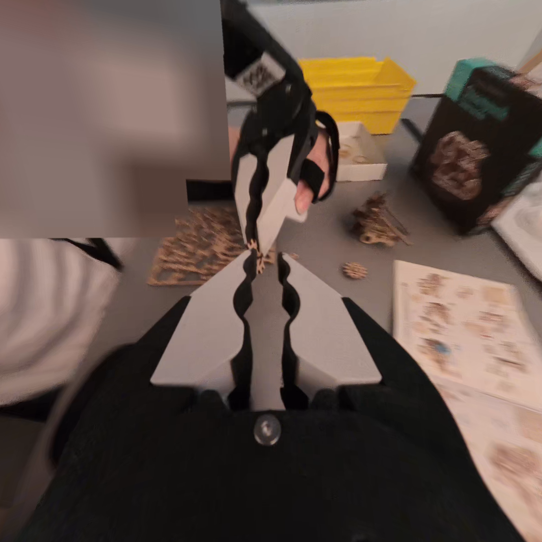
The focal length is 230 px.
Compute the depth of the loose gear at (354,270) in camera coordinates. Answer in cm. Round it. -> 32
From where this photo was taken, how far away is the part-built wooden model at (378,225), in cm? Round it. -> 33
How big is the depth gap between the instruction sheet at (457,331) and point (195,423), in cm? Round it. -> 21
